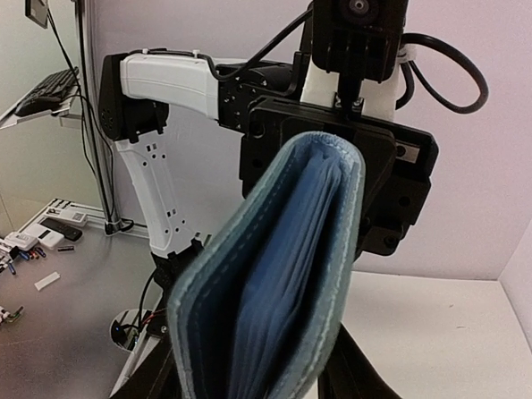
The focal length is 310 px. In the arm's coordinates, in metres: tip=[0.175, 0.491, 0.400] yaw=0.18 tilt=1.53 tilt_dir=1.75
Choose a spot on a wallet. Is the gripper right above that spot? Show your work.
Wallet: at (256, 309)
Where the gripper would land: (246, 341)
Offset right in the picture ≈ -0.001 m
Offset up in the picture ≈ -0.030 m (measured parallel to the ground, though from here the point appears above the landing spot)
Picture right, in the arm's axes = (cos(yaw), sin(yaw)) = (cos(0.18), sin(0.18)) = (0.984, 0.179)
Picture up, in the arm's axes = (-sin(yaw), cos(yaw)) = (-0.179, 0.984)
Move = offset right × picture right + offset up × picture up = -0.001 × (0.984, 0.179) + (-0.030) × (-0.179, 0.984) = (0.004, -0.030) m
Target = tip + move = (0.175, 0.491) + (0.004, -0.030) = (0.179, 0.461) m
Distance to move = √(0.004² + (-0.030)²) = 0.030 m
Lined up (within 0.02 m)? 0.030 ≥ 0.02, so no
